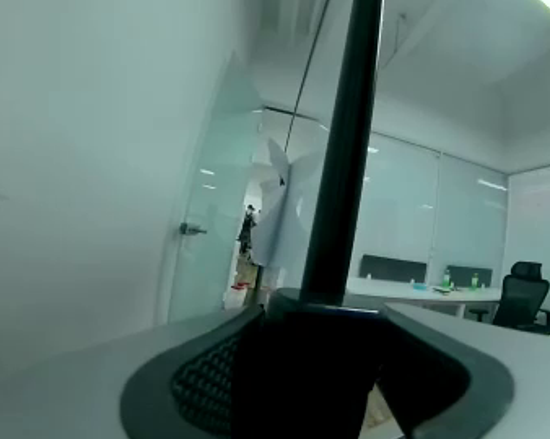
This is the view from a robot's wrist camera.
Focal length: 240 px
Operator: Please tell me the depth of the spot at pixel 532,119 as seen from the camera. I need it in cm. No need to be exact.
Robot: 178
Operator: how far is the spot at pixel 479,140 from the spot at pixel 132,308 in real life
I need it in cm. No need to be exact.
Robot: 357
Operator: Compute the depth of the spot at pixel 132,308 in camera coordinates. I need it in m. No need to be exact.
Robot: 1.25
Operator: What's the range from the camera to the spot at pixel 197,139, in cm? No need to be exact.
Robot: 161
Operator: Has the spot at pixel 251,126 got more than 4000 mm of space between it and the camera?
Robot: No
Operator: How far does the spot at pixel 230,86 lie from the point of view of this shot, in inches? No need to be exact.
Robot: 68
